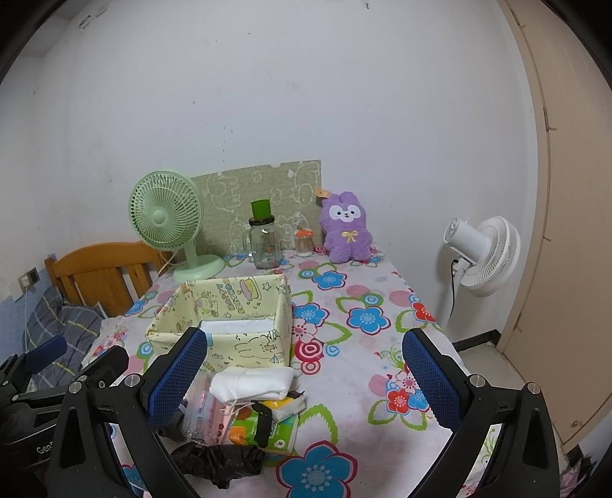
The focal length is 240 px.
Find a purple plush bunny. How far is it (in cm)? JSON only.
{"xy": [343, 215], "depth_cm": 65.4}
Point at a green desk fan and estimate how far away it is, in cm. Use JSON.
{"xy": [166, 210], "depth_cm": 49.5}
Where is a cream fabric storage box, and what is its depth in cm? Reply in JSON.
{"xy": [217, 301], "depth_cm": 41.2}
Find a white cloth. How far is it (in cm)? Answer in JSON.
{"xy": [236, 382], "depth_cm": 22.1}
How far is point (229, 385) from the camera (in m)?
0.219
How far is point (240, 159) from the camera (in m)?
0.669
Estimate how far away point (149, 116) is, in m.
0.568
